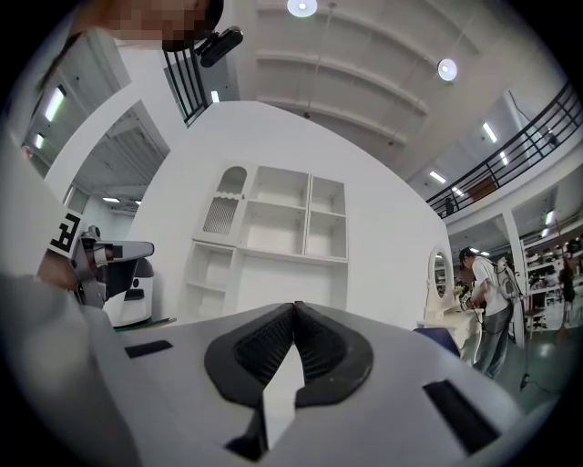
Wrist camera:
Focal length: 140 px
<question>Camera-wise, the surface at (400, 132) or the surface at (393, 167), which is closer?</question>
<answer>The surface at (400, 132).</answer>
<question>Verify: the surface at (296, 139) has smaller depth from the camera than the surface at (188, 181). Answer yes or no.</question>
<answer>No.</answer>
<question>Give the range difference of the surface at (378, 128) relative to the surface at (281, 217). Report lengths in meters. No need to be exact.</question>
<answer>2.7 metres.</answer>
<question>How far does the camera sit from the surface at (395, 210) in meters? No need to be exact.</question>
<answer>1.3 metres.</answer>
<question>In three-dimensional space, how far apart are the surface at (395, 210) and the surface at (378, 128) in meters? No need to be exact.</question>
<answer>4.6 metres.</answer>
